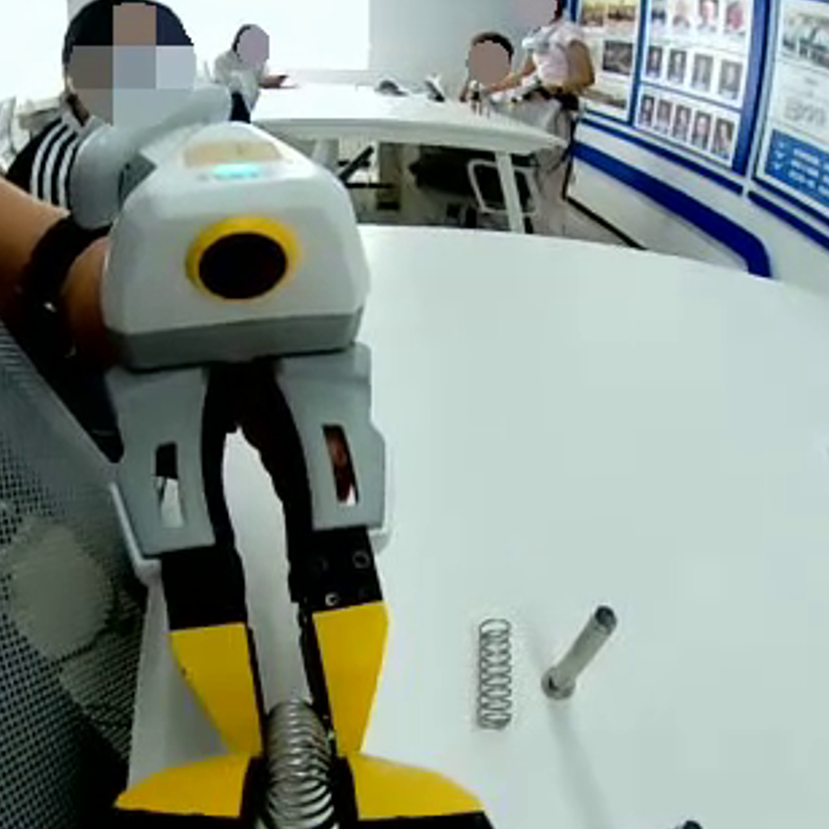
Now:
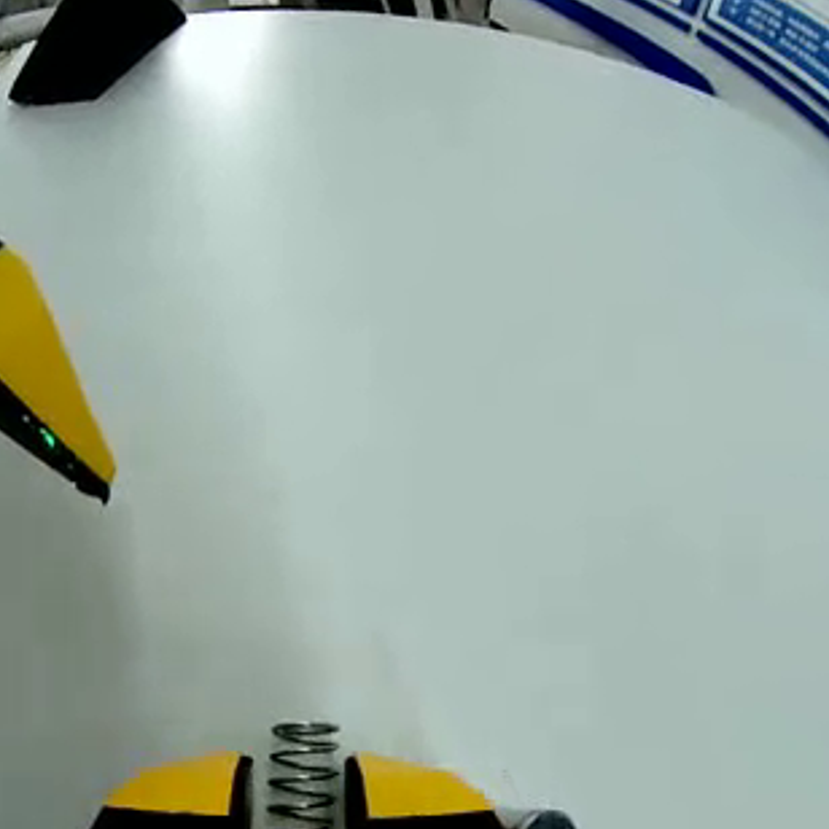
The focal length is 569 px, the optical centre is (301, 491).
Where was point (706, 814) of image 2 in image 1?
[703, 702]
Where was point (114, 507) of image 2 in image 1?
[392, 537]
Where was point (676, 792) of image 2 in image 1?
[682, 686]
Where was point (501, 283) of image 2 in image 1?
[577, 442]
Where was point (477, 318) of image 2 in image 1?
[564, 461]
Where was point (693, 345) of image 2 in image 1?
[692, 472]
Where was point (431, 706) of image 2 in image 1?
[550, 628]
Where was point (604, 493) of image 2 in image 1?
[631, 545]
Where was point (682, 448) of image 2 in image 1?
[679, 526]
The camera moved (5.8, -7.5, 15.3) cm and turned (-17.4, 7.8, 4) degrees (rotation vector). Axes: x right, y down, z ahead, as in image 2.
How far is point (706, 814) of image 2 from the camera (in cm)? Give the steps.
In image 1: (703, 702)
Lens distortion: too large to triangulate
Depth by eye ~ 11.3 cm
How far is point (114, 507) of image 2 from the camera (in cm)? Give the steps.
In image 1: (392, 537)
Lens distortion: small
Corrected for the turn = (392, 537) rotated by (17.4, -7.8, -4) degrees = (311, 358)
Disparity in x = 311 - 114 = 197 px
Pixels from centre = 311 - 301 = 10 px
Depth = (focal length * move right - pixels from centre * move ahead) / disparity = (569 * 5.8 - 10 * 15.3) / 197 = (3300.2 - 153) / 197 = 3147.2 / 197 = 16.0 cm
